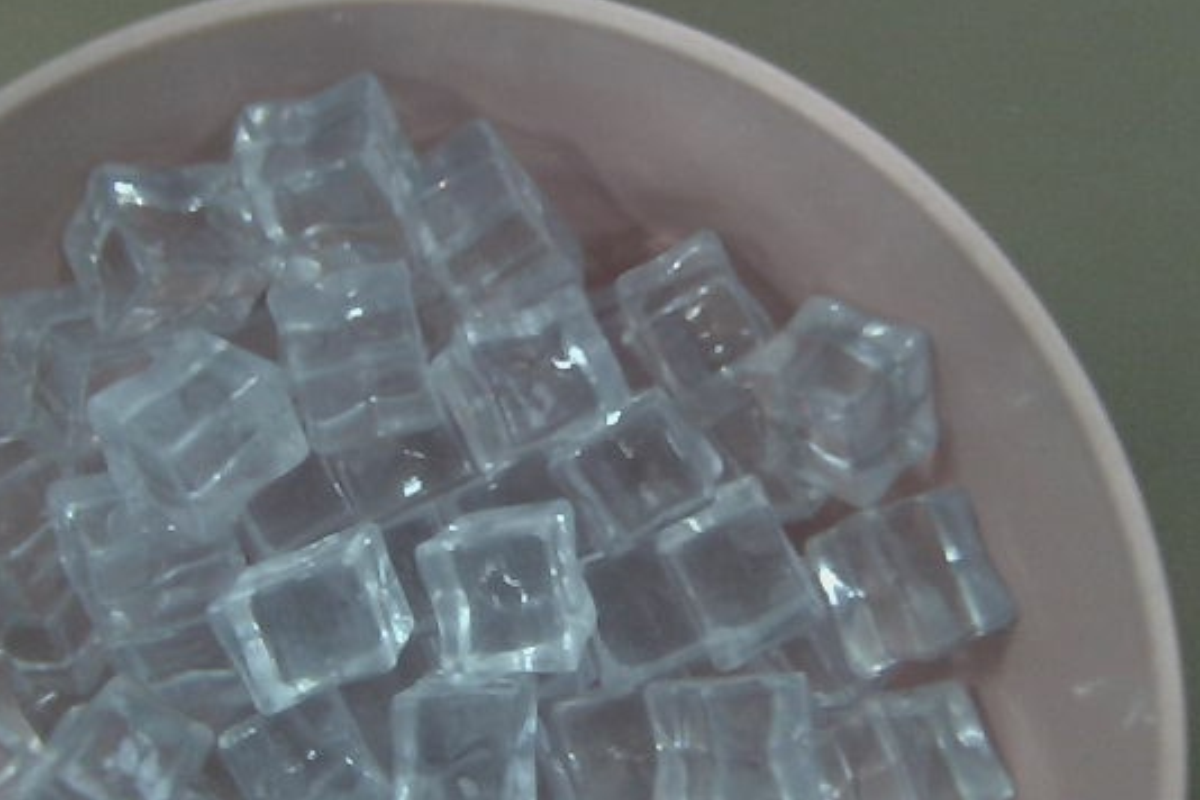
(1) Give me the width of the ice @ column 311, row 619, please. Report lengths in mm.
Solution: approximately 29 millimeters
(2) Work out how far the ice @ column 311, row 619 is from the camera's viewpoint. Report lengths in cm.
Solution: approximately 16.6 centimeters
